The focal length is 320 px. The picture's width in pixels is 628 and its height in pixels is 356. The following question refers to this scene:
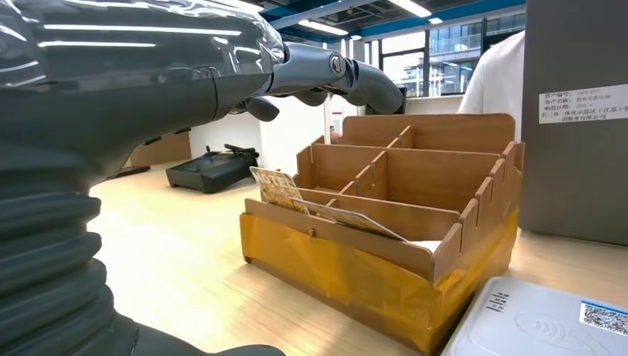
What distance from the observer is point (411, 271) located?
192 millimetres

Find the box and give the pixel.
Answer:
[386, 223]

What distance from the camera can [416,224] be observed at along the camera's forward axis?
8.70 inches

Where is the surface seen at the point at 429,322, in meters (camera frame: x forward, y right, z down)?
(0.190, 0.068, 0.085)

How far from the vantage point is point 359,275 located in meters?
0.223

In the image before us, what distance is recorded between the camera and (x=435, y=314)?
18.9 cm

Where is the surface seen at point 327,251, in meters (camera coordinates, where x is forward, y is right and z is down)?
(0.241, 0.009, 0.053)

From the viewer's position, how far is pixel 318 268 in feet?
0.831

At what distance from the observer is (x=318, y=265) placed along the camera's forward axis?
253mm

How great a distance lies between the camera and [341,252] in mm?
231

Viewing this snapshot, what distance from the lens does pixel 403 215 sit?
22.6 cm
